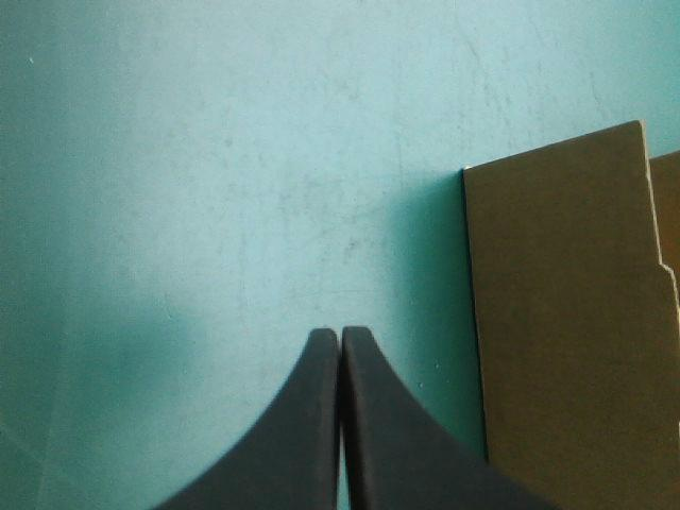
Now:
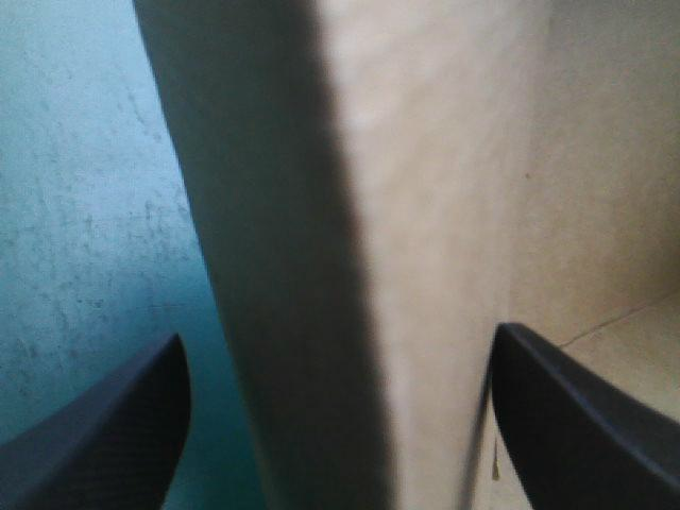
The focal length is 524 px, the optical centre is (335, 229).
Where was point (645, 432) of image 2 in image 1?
on the gripper
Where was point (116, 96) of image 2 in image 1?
[584, 82]
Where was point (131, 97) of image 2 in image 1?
[594, 85]
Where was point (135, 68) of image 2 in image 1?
[598, 59]
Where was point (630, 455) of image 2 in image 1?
on the gripper
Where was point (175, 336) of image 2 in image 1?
on the gripper
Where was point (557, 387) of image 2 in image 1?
on the gripper
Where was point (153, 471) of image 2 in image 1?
on the gripper
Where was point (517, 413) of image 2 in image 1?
on the gripper
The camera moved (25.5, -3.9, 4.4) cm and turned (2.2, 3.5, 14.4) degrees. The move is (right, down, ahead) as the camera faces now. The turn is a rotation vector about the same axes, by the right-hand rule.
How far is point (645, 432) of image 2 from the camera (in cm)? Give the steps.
Match in image 1: it moves with the camera, so can't triangulate
Depth by eye ≈ 7.4 cm
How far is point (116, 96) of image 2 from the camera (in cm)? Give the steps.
Match in image 1: (584, 82)
Lens distortion: small
With the camera's turn undone = (584, 82) rotated by (-2.2, -3.5, -14.4) degrees = (504, 55)
Parallax in x = 504 - 116 = 388 px
Pixels from centre = 504 - 335 = 169 px
Depth = (focal length * move right - pixels from centre * move ahead) / parallax = (524 * 25.5 - 169 * 4.4) / 388 = (13362 - 743.6) / 388 = 12618.4 / 388 = 32.5 cm
